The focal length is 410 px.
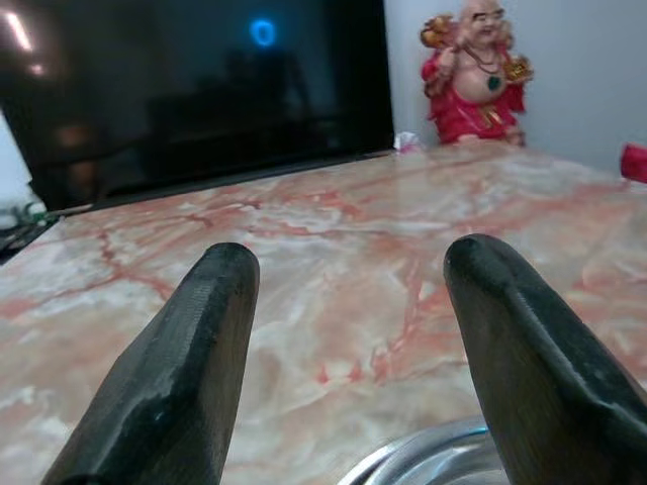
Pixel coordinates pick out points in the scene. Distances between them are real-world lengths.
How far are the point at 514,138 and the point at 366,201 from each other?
0.85 m

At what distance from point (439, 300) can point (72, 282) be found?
438mm

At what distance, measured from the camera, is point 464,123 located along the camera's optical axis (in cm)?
121.2

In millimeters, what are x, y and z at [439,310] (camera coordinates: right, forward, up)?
(92, 338, -56)

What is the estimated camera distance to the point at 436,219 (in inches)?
19.95

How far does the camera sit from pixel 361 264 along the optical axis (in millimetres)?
431

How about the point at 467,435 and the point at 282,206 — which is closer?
the point at 467,435

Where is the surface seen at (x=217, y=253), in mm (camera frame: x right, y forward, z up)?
(-26, 98, -3)

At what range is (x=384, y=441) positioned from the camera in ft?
0.77

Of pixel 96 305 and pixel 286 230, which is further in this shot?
pixel 286 230

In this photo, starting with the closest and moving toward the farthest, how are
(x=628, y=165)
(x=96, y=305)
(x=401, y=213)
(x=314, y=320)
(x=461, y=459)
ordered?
(x=461, y=459)
(x=314, y=320)
(x=96, y=305)
(x=401, y=213)
(x=628, y=165)

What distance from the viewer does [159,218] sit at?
696 mm

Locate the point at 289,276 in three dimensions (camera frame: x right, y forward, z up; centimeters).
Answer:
(-3.9, 43.2, -3.5)

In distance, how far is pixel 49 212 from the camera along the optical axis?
120.5 cm

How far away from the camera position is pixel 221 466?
0.08m

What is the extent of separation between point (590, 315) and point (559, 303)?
11.39 inches

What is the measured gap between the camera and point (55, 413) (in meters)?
0.29

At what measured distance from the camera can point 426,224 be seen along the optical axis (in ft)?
1.64

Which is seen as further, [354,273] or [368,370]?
[354,273]

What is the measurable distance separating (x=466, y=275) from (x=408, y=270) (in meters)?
0.32

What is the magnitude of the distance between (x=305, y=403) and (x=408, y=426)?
0.07 metres

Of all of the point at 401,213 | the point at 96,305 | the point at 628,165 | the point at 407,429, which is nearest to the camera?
the point at 407,429
